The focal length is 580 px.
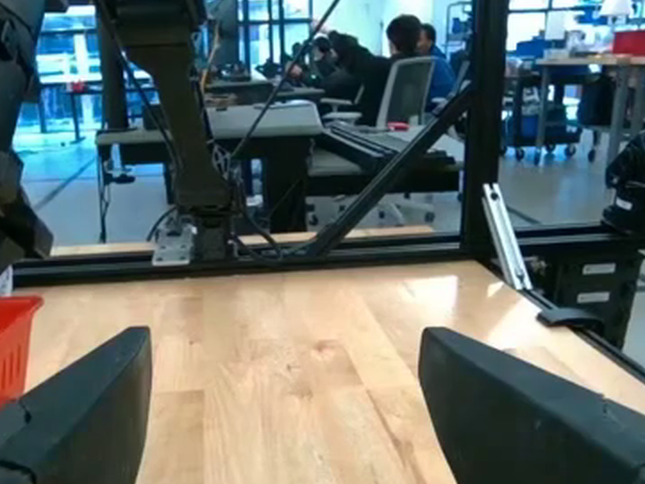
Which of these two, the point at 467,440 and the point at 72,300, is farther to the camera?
the point at 72,300

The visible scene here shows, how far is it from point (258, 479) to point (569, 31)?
543.7cm

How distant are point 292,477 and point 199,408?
4.56 inches

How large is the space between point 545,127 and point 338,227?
4728mm

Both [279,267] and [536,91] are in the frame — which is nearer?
[279,267]

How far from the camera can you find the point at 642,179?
867 mm

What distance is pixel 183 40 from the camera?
0.52m

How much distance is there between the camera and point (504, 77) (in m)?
0.78

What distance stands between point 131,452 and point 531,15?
567.6cm

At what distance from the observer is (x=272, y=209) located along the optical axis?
48.36 inches

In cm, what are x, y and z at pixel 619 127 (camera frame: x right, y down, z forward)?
(223.5, -87.3, 479.0)

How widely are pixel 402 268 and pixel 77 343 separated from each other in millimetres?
437

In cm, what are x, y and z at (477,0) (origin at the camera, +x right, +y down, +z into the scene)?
(18.9, -29.8, 75.1)

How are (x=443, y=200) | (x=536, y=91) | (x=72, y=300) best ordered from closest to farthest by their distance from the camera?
1. (x=72, y=300)
2. (x=443, y=200)
3. (x=536, y=91)

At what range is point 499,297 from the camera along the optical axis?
2.358 ft

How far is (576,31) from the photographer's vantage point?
16.547ft

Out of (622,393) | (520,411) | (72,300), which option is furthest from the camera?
(72,300)

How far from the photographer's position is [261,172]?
122.8 centimetres

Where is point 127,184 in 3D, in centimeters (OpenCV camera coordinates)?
(-46.4, -13.7, 133.0)

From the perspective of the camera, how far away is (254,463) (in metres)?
0.41

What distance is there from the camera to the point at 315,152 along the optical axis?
1.34 m

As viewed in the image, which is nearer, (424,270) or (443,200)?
(424,270)
